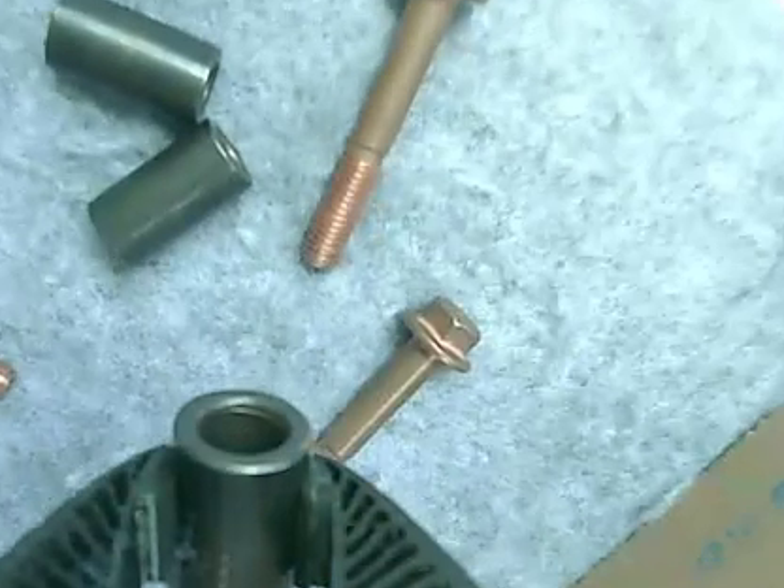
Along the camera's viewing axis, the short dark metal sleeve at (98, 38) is 0.177 m out.
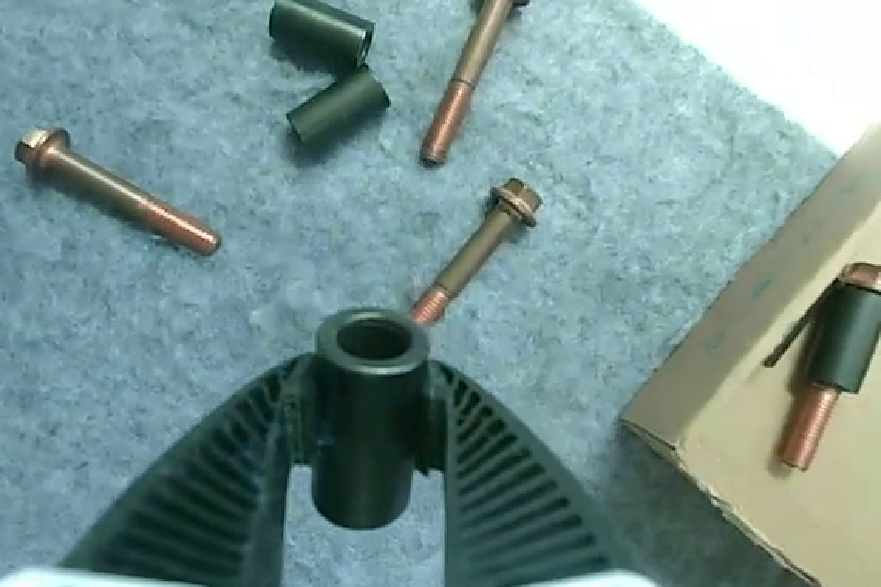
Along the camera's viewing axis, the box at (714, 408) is 0.200 m out.
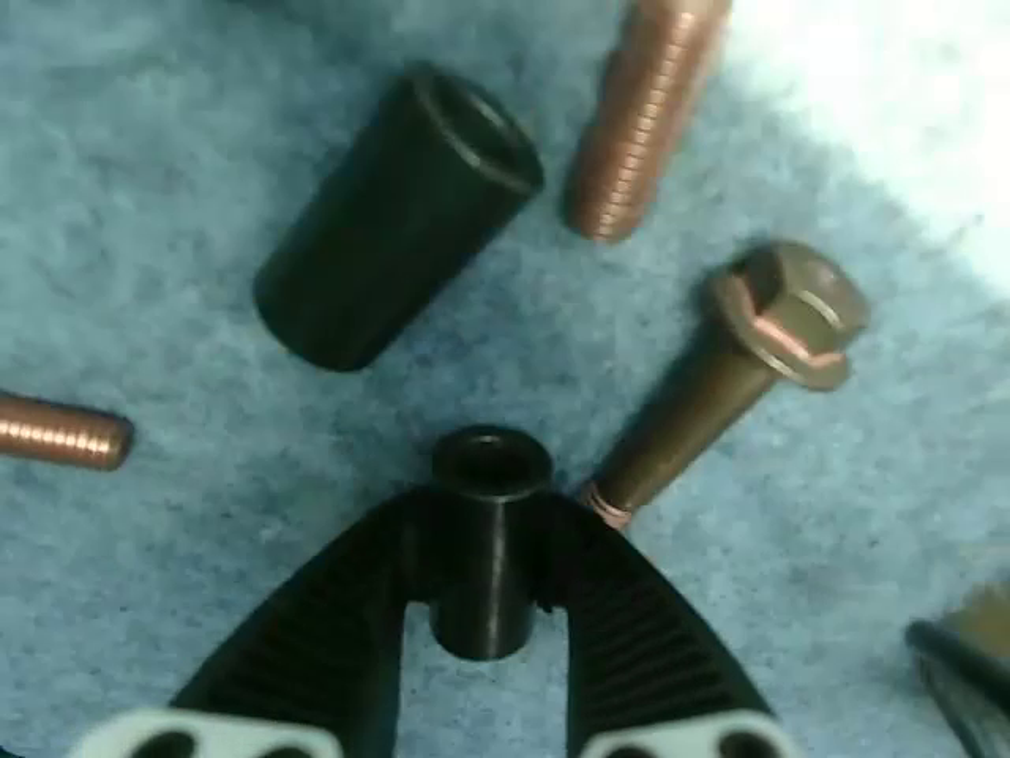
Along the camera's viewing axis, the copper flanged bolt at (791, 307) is 0.085 m out.
